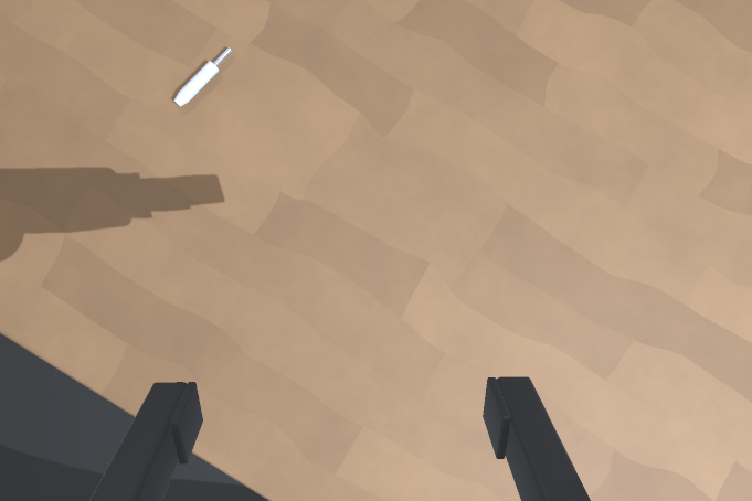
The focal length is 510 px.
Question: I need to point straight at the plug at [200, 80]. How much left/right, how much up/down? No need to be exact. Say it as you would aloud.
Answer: Left: one hundred eleven millimetres, then up: sixty-three millimetres.

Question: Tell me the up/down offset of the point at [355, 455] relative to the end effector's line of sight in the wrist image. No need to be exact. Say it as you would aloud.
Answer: Down: one hundred eighty-four millimetres.

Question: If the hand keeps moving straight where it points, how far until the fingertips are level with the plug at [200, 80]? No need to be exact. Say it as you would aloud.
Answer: Two hundred eighty-three millimetres.

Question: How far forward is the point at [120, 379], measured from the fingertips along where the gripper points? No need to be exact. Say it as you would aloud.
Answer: One hundred eighty-two millimetres.

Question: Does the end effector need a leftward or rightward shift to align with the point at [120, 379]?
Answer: Left.

